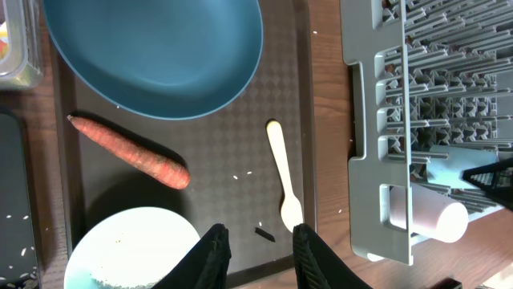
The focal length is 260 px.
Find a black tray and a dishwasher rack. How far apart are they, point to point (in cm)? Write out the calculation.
Black tray: pixel (218, 141), depth ~ 32.4 cm
Dishwasher rack: pixel (460, 45), depth ~ 54.2 cm
Gap in the image plane ~ 51.7 cm
Depth gap = 54.2 - 32.4 = 21.8 cm
Total distance = sqrt(gap in the image plane**2 + depth gap**2) = sqrt(51.7**2 + 21.8**2) = 56.1 cm
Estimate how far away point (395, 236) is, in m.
0.36
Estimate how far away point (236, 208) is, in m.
0.34
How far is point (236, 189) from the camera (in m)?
0.34
